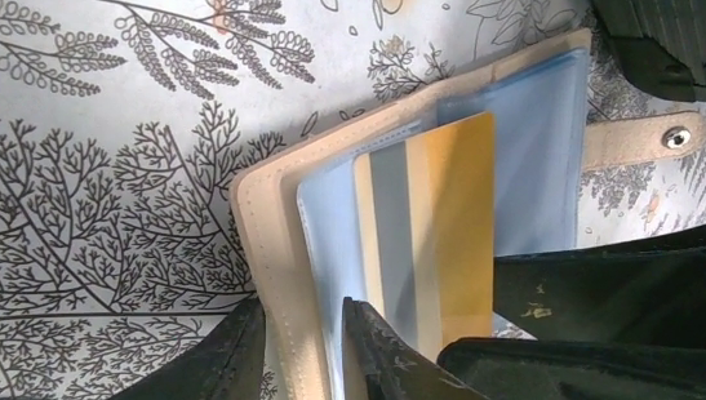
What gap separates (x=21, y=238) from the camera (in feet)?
0.344

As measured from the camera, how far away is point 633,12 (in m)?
0.199

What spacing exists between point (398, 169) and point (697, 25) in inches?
4.52

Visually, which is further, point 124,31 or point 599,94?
point 599,94

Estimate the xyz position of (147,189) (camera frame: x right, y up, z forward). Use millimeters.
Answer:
(-46, 2, 120)

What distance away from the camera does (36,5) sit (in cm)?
9.8

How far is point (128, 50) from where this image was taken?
0.110 metres

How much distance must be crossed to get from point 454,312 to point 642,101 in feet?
0.517

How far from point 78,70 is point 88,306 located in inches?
1.99

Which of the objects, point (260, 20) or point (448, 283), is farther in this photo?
point (448, 283)

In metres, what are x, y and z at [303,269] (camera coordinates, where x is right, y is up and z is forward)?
(-0.013, -0.018, 0.142)

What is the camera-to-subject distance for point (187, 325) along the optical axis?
0.447 ft

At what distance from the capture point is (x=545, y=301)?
0.198m

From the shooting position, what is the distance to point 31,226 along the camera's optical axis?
10.5 centimetres

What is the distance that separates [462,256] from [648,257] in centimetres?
5.7

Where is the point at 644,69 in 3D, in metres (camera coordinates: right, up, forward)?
(0.110, 0.049, 0.222)

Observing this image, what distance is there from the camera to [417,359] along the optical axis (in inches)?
3.86

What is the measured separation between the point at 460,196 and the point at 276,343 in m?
0.073

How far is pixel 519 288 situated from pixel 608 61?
109mm

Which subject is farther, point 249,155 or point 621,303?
point 621,303

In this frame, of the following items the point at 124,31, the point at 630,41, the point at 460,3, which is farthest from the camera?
the point at 630,41

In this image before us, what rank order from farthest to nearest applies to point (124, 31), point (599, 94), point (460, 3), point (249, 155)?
1. point (599, 94)
2. point (460, 3)
3. point (249, 155)
4. point (124, 31)

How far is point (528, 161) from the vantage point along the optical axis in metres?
0.203
